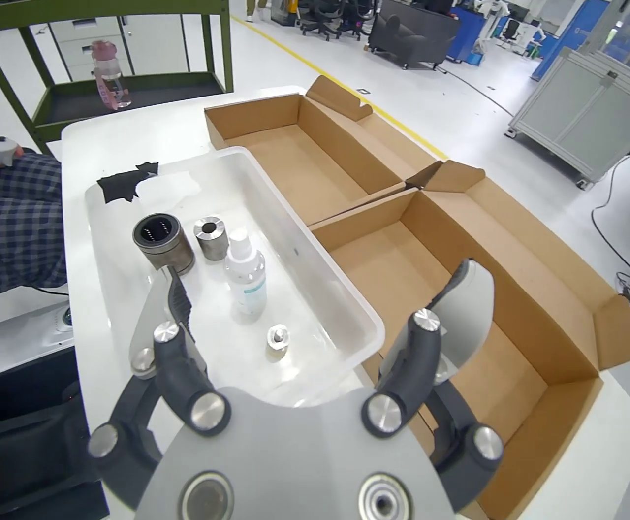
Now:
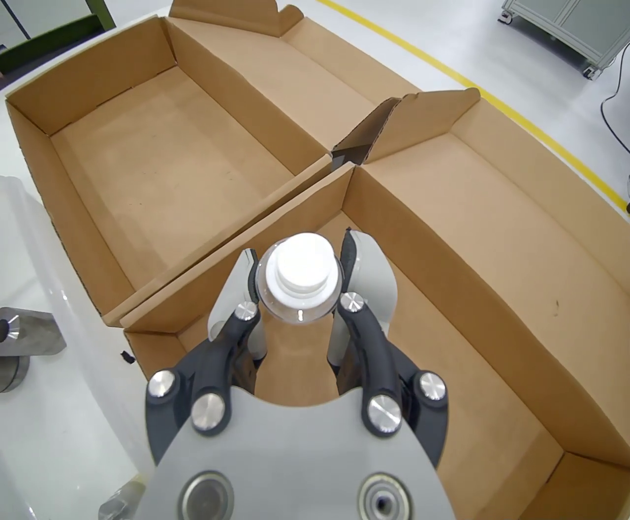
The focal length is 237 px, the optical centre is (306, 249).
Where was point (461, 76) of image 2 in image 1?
hidden
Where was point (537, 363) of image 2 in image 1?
[520, 309]
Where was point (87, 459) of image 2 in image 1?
[225, 330]
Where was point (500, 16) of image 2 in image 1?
[506, 132]
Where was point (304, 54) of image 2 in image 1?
[373, 134]
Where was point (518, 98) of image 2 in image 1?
[517, 196]
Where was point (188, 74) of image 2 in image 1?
[304, 130]
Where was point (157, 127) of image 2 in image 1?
[286, 154]
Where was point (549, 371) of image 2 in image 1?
[527, 313]
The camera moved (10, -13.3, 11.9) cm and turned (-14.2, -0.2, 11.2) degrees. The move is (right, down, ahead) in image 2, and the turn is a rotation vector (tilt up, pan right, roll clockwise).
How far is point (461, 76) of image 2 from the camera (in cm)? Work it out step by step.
In image 1: hidden, so can't triangulate
Estimated depth ≈ 129.4 cm
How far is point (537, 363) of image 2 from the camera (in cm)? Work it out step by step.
In image 1: (520, 309)
Lens distortion: too large to triangulate
Estimated depth ≈ 16.0 cm
